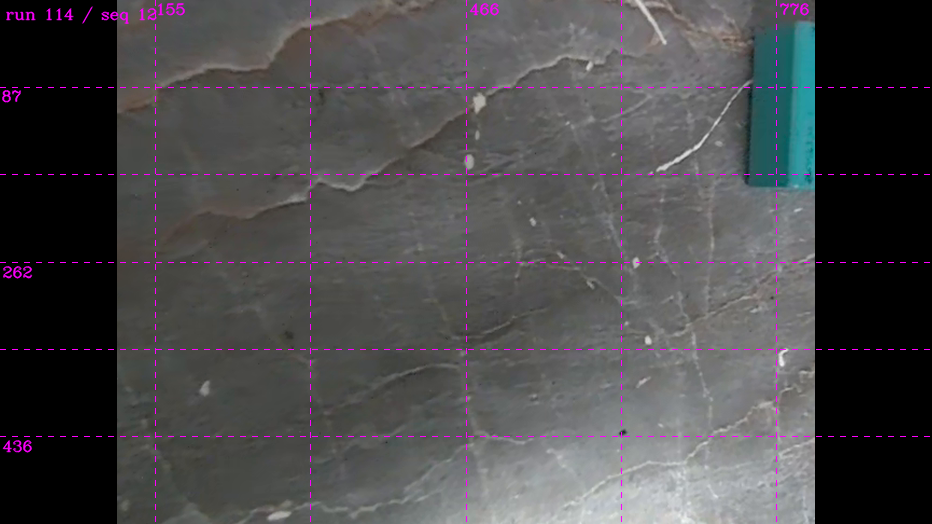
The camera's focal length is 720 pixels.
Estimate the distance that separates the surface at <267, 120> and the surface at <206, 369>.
About 3.7 centimeters
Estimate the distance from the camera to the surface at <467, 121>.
About 12.9 centimeters
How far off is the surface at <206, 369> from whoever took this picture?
About 12.4 centimeters
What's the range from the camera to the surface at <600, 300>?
About 13.7 centimeters
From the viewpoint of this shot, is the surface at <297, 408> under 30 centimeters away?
Yes
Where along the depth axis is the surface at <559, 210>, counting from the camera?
About 13.3 centimeters
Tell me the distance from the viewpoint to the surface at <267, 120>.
About 12.2 centimeters
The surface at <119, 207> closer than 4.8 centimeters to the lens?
No
